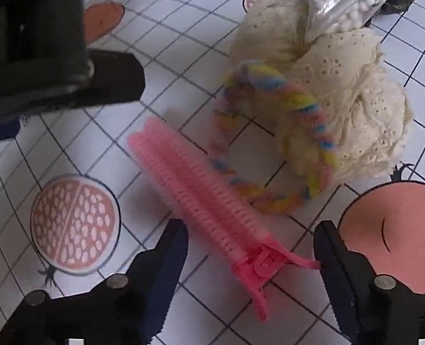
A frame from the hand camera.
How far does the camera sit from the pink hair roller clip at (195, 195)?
about 12.3 centimetres
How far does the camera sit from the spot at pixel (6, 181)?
about 18.2 centimetres
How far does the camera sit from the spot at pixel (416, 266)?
about 10.8 centimetres
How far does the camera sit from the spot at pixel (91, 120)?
about 18.1 centimetres
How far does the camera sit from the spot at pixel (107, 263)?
about 14.3 centimetres
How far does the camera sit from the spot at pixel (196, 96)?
about 16.9 centimetres
